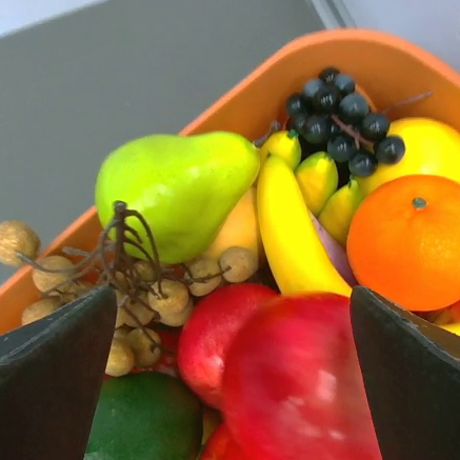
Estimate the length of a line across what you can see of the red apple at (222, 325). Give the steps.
Actual size ≈ 6.7 cm
Edge pixels: (191, 387), (244, 283)
Apparent size = √((244 − 191)² + (387 − 283)²) = 117 px
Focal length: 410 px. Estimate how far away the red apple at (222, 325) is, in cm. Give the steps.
Distance = focal length × actual size / apparent size = 410 × 6.7 / 117 = 23.5 cm
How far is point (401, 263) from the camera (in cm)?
21.0
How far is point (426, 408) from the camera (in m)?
0.090
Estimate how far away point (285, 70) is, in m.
0.282
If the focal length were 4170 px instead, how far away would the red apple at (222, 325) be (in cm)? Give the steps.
Distance = focal length × actual size / apparent size = 4170 × 6.7 / 117 = 238.8 cm
